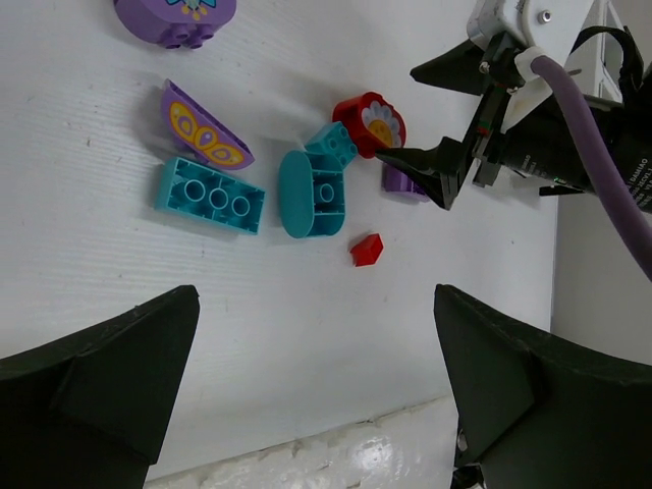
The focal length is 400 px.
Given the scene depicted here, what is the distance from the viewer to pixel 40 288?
8.07 inches

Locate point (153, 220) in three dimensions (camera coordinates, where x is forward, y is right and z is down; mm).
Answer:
(243, -107, -18)

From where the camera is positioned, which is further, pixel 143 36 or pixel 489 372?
pixel 143 36

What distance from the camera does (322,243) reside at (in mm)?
335

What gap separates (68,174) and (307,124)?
6.87 inches

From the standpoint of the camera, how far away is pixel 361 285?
0.37 meters

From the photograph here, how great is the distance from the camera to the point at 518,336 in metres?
0.09

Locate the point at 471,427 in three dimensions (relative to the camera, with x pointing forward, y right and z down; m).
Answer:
(0.114, 0.041, 0.051)

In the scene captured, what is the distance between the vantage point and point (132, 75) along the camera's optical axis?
233 millimetres

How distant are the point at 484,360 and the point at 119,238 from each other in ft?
0.69

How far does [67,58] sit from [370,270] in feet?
0.89

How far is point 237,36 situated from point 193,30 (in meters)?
0.05

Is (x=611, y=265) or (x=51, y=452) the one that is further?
(x=611, y=265)

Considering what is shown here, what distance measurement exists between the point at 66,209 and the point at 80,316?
2.31 inches

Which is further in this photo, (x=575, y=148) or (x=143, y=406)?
(x=575, y=148)

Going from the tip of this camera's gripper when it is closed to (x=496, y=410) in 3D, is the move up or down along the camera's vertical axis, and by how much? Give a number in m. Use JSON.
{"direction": "down", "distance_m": 0.022}

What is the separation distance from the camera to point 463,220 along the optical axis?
487 millimetres

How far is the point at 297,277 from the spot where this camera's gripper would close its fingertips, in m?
0.17

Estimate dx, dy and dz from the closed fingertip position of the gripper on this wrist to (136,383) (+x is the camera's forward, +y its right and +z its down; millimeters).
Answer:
(-46, -45, 19)

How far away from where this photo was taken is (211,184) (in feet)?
0.82

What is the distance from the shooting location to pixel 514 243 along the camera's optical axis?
23.13 inches

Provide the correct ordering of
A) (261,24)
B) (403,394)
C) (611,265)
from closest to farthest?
(261,24) → (403,394) → (611,265)

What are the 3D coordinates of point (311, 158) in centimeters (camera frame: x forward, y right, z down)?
(30.1, -1.3, -6.9)

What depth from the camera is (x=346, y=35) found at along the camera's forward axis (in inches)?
13.73

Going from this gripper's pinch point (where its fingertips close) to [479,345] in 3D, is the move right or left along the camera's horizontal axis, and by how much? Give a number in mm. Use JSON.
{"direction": "right", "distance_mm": 46}

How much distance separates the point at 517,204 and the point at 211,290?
491 mm

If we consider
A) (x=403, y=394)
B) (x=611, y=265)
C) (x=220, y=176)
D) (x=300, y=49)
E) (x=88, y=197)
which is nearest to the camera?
(x=88, y=197)
